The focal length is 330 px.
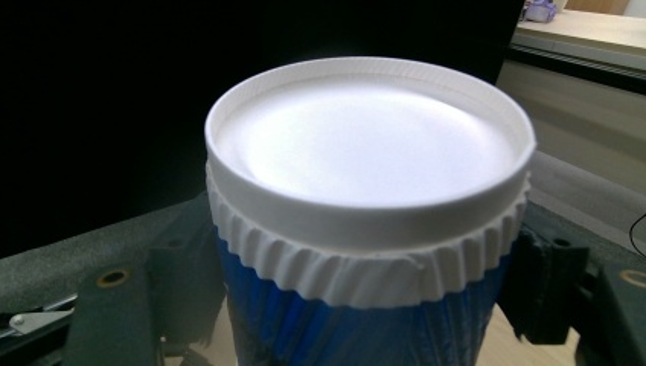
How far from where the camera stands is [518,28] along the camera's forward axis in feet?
4.68

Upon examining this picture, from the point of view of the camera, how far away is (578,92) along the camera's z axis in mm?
1327

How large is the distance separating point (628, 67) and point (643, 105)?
0.16 meters

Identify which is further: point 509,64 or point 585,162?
point 509,64

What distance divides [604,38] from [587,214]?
76.3cm

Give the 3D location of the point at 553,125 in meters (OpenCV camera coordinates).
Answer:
(1.015, -0.253, 1.433)

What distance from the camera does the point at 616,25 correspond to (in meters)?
1.42

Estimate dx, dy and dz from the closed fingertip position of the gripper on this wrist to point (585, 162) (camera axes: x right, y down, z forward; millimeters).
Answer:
(1093, -97, 1254)

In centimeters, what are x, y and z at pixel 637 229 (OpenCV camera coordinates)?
(130.8, 18.9, 136.0)

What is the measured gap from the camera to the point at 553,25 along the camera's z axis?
1.46 metres

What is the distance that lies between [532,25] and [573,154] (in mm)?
601

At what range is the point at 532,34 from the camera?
54.44 inches

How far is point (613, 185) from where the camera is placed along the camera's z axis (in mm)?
1441

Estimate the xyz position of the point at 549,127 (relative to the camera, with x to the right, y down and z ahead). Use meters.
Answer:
(1.007, -0.250, 1.451)

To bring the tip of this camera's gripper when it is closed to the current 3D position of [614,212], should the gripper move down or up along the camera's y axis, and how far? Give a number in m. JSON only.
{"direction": "down", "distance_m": 0.119}

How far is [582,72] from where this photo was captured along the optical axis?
0.98 metres

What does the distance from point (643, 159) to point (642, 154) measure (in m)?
0.02

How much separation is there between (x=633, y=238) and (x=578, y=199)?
266mm

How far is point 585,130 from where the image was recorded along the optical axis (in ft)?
4.38

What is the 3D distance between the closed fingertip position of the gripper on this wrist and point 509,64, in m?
1.75

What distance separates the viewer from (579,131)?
53.36 inches

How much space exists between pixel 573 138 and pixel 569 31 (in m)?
0.44
